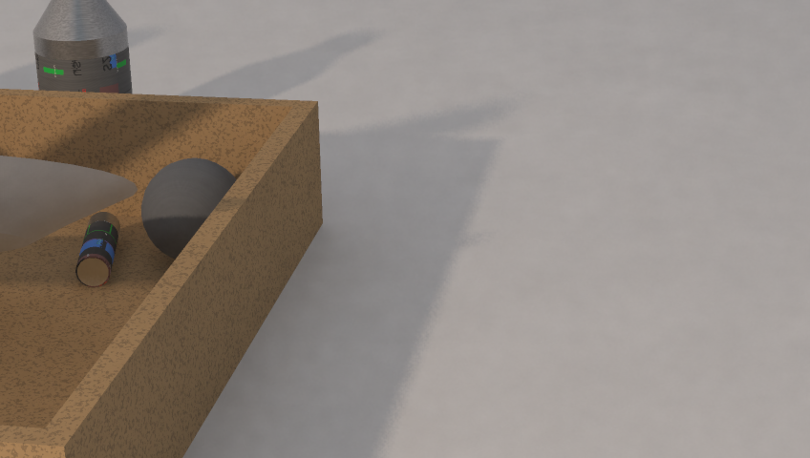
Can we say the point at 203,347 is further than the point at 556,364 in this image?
No

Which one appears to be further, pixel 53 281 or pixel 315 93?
pixel 315 93

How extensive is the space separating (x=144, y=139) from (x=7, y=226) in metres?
0.237

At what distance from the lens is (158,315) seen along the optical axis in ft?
2.290

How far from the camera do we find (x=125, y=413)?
66.1 cm

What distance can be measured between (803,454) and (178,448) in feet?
0.888

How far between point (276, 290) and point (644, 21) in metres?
0.601

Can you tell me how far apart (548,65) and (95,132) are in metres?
0.420

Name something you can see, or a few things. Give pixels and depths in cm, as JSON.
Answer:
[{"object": "ball", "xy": [182, 201], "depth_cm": 89.8}]

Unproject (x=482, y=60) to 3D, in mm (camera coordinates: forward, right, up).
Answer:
(1293, 59, 129)

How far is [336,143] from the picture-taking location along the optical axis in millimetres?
1121

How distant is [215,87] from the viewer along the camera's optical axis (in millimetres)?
1241

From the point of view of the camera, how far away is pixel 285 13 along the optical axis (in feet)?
4.696

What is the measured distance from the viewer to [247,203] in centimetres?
82.4

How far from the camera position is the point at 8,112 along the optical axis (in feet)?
3.236

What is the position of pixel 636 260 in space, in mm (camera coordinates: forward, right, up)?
(931, 127, -18)

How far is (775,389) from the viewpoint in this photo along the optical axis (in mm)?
788

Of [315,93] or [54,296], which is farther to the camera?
[315,93]
